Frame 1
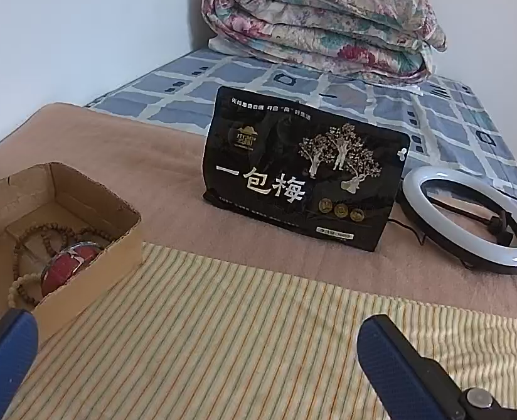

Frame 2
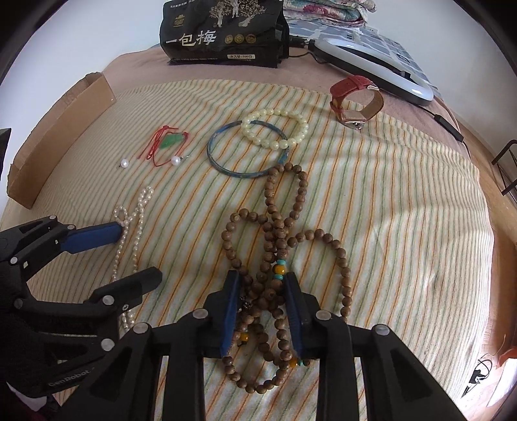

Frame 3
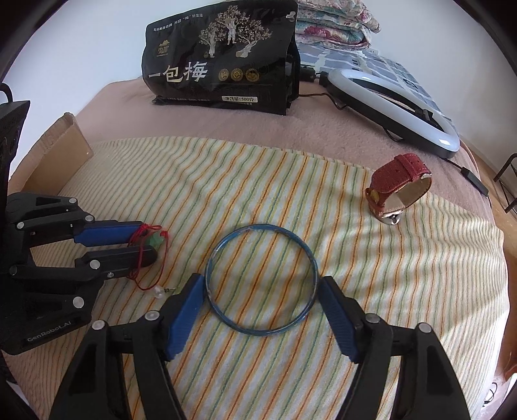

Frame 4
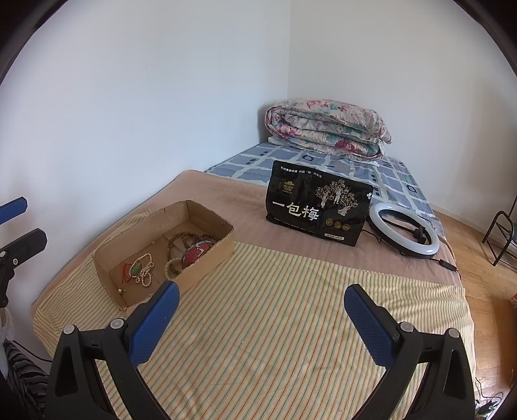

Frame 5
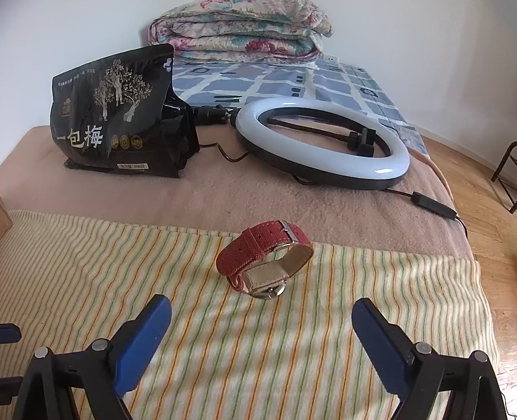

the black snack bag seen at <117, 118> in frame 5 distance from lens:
0.219 metres
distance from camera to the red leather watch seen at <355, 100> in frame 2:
0.196 metres
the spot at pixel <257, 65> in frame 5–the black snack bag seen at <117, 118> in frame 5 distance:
0.734 metres
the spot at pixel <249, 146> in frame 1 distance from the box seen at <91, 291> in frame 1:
0.244 metres
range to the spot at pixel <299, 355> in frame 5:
0.126 metres
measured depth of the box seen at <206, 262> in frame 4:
0.334 metres
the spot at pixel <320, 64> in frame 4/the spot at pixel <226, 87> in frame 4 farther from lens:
the spot at pixel <320, 64> in frame 4
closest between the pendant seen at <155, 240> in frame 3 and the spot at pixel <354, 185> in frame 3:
the pendant seen at <155, 240> in frame 3
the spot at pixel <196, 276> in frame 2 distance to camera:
0.122 metres
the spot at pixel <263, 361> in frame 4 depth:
0.232 metres
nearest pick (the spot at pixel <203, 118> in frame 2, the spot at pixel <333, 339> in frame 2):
the spot at pixel <333, 339> in frame 2
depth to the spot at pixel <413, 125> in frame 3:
0.159 metres
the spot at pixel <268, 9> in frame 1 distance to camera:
1.044 metres
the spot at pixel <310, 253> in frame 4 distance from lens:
0.412 metres
